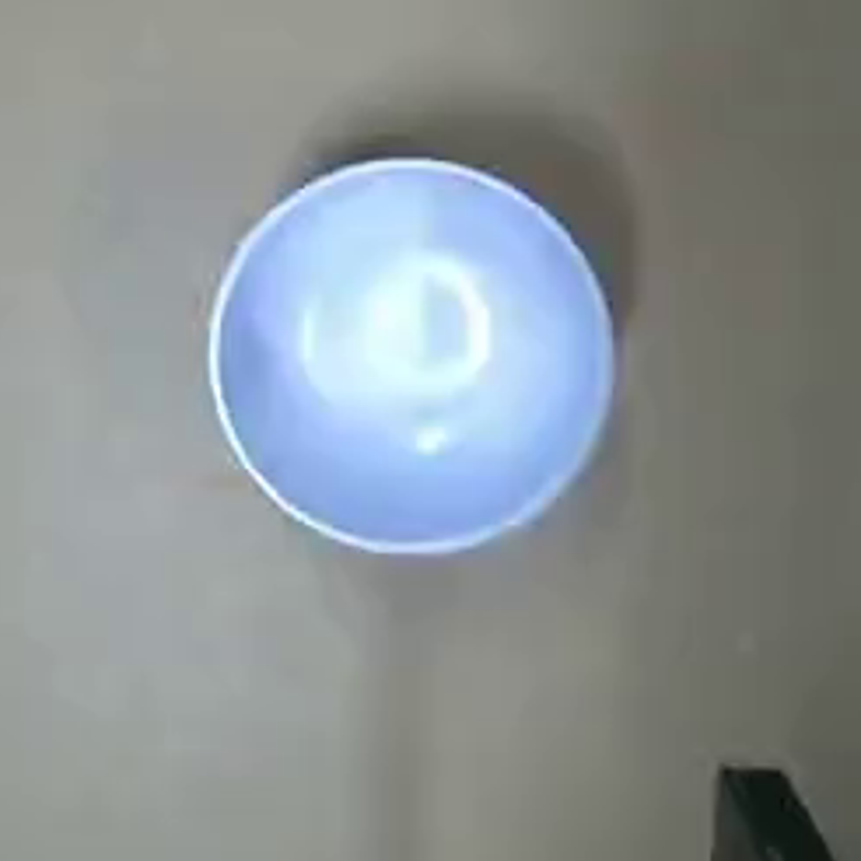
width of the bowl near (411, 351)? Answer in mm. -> around 142 millimeters
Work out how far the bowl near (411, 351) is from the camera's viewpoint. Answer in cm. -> around 51.0 centimeters
